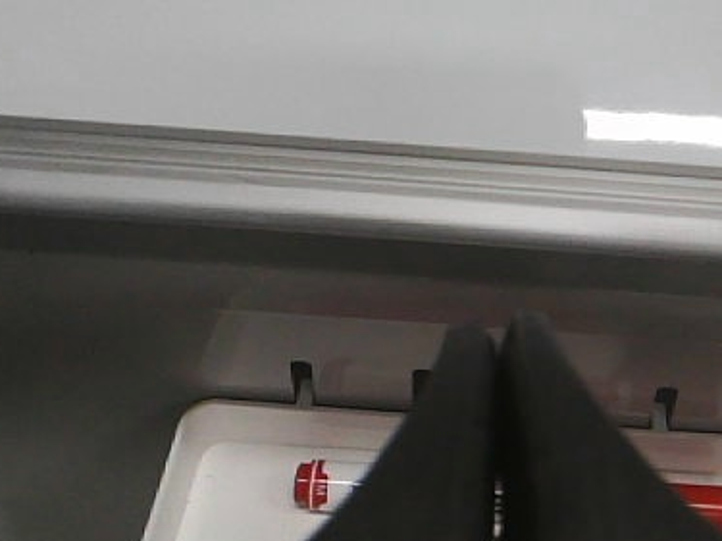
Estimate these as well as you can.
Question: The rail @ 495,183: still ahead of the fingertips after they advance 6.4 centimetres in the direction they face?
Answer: yes

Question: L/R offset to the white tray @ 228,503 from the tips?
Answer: 8.7 centimetres to the left

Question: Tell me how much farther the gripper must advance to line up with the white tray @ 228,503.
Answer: 14.8 centimetres

